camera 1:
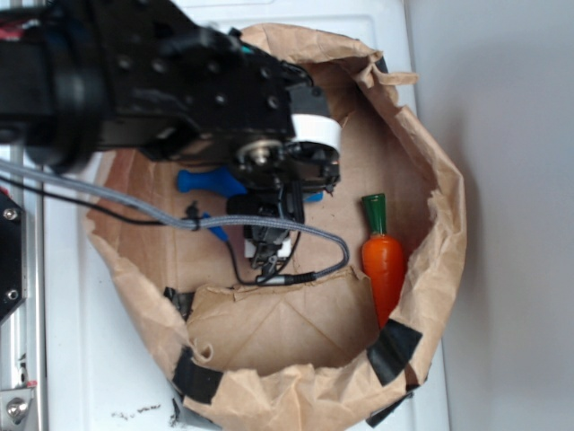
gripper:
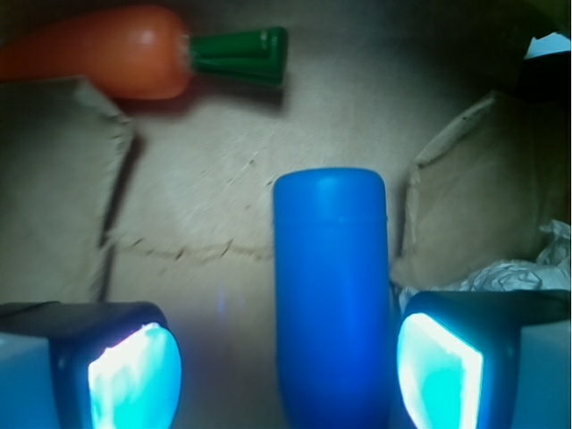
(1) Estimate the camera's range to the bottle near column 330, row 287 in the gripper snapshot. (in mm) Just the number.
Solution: 75
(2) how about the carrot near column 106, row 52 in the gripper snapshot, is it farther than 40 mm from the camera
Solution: Yes.
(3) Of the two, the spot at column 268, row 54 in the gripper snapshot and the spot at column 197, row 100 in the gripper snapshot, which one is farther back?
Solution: spot at column 197, row 100 in the gripper snapshot
